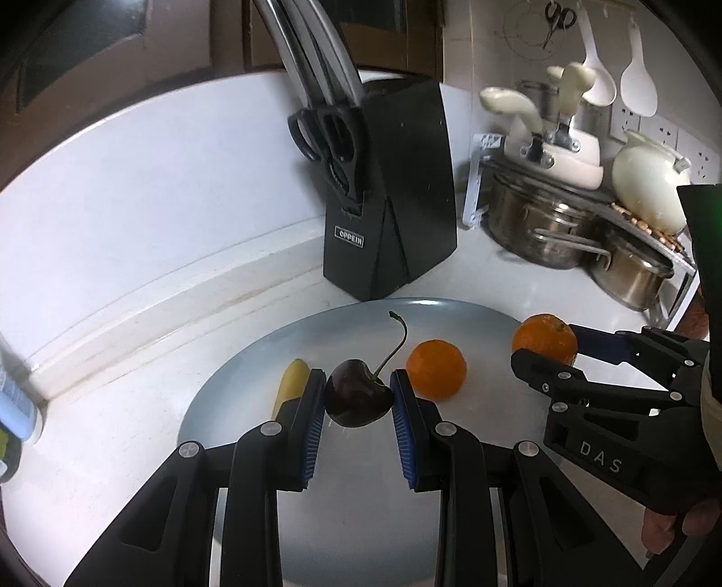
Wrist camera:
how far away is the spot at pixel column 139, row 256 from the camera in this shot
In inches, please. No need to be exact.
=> 9 inches
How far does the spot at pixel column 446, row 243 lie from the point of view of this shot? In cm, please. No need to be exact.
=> 34 centimeters
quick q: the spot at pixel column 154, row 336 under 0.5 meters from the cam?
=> Yes
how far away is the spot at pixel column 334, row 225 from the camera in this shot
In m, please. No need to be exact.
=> 0.28 meters
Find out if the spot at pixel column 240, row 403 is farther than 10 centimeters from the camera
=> Yes
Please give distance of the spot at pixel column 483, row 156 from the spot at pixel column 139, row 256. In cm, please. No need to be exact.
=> 47 centimeters
